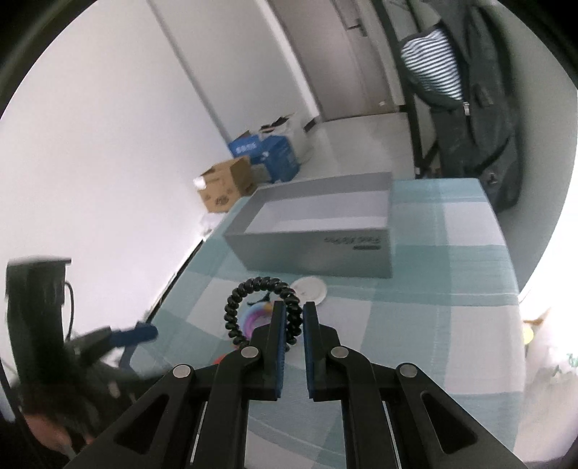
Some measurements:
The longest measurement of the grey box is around 19.2 centimeters.
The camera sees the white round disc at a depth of 22.6 centimeters.
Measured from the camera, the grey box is 21.1 centimeters away.
